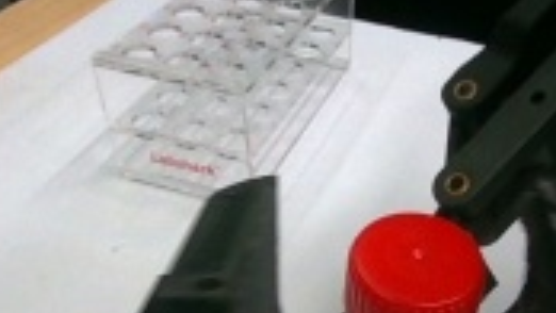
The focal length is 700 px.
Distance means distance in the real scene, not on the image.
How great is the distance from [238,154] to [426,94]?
141mm

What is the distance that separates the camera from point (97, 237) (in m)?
0.348

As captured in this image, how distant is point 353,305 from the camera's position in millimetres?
107

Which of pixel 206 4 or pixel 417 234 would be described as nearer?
pixel 417 234

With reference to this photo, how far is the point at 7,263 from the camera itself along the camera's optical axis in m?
0.336

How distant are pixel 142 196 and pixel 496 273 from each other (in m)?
0.185

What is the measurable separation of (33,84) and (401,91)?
0.235 metres

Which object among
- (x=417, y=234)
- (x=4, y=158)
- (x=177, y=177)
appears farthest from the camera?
(x=4, y=158)

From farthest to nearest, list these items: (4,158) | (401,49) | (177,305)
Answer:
(401,49)
(4,158)
(177,305)

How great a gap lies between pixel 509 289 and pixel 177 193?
6.95 inches

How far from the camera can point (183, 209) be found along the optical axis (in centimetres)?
36.3

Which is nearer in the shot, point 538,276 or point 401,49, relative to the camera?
point 538,276

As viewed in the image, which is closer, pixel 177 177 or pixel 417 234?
pixel 417 234

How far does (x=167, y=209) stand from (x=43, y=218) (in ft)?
0.203

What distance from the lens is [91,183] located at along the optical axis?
38.2 centimetres

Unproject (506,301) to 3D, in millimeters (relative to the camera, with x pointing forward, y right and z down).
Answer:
(303, 103, 66)

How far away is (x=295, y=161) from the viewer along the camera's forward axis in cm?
39.1

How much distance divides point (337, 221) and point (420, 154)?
2.86 inches

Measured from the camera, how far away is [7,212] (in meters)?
0.365

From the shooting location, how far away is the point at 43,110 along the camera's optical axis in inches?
17.39

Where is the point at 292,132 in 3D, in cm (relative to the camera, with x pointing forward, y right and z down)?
(40.7, 0.9, -1.3)

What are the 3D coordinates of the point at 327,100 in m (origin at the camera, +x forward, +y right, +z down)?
(0.440, 0.032, -0.035)

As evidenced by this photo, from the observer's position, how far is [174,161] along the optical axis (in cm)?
37.6
